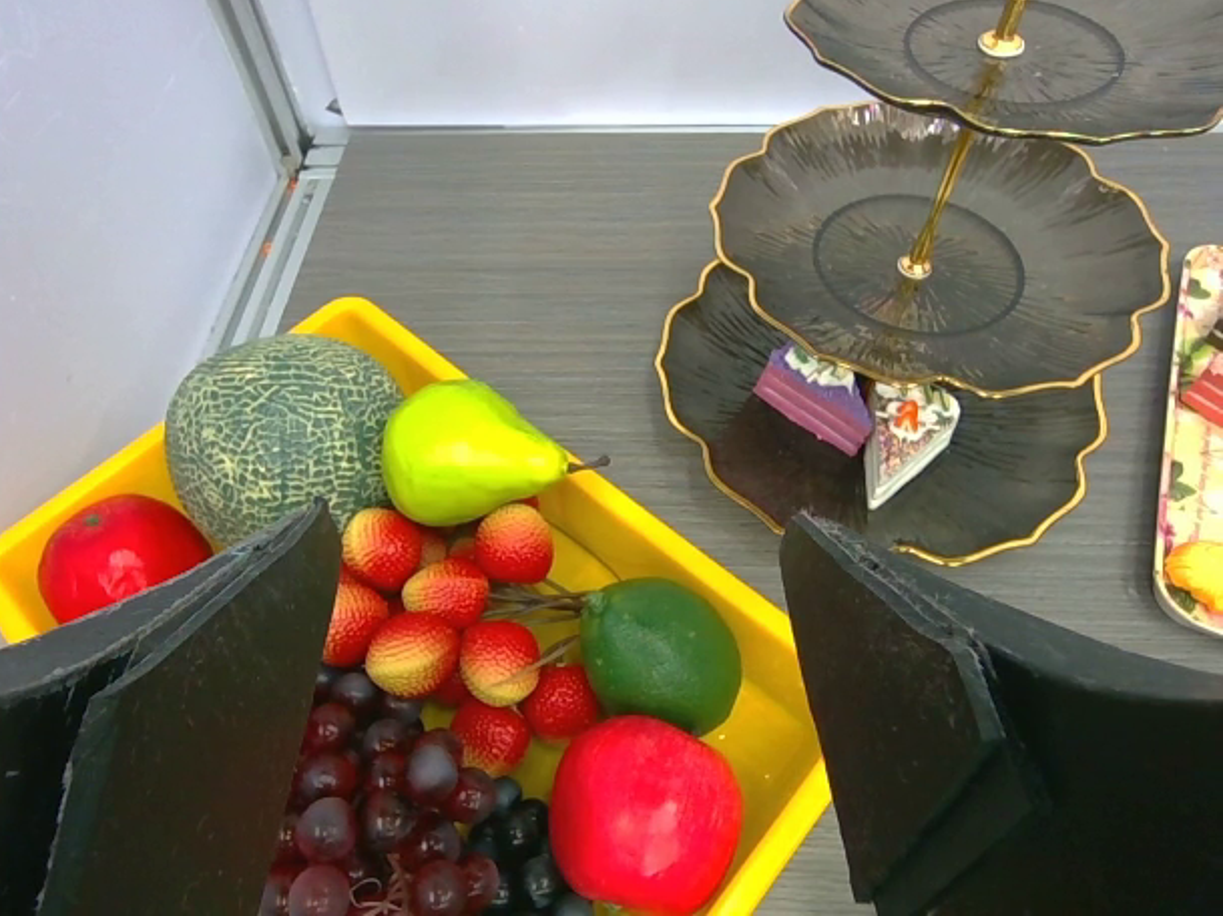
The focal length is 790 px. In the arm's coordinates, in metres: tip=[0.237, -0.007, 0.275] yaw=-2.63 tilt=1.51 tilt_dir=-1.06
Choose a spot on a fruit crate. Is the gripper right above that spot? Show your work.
Fruit crate: pixel (609, 539)
Spot straight below the gripper: (594, 772)
Error right in the image ≈ 0.009 m
Error up in the image ≈ 0.121 m
Image right, in the arm's axes = (cos(yaw), sin(yaw)) = (cos(-2.63), sin(-2.63)) = (-0.872, -0.490)
Image up, in the arm's axes = (-sin(yaw), cos(yaw)) = (0.490, -0.872)
Move = error right · image right + error up · image up = 0.009 · (-0.872, -0.490) + 0.121 · (0.490, -0.872) = (0.051, -0.110) m
Target = tip + move = (0.237, -0.007) + (0.051, -0.110) = (0.288, -0.117) m
Distance to move = √(0.051² + (-0.110)²) = 0.121 m
Lined up (within 0.02 m)? 0.121 ≥ 0.02, so no
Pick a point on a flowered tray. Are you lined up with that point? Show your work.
Flowered tray: pixel (1189, 515)
Spot straight below the gripper: (594, 772)
Error right in the image ≈ 0.327 m
Error up in the image ≈ 0.141 m
Image right, in the arm's axes = (cos(yaw), sin(yaw)) = (cos(-2.63), sin(-2.63)) = (-0.872, -0.490)
Image up, in the arm's axes = (-sin(yaw), cos(yaw)) = (0.490, -0.872)
Move = error right · image right + error up · image up = 0.327 · (-0.872, -0.490) + 0.141 · (0.490, -0.872) = (-0.216, -0.283) m
Target = tip + move = (0.237, -0.007) + (-0.216, -0.283) = (0.021, -0.290) m
Distance to move = √((-0.216)² + (-0.283)²) = 0.356 m
Lined up (within 0.02 m)? 0.356 ≥ 0.02, so no
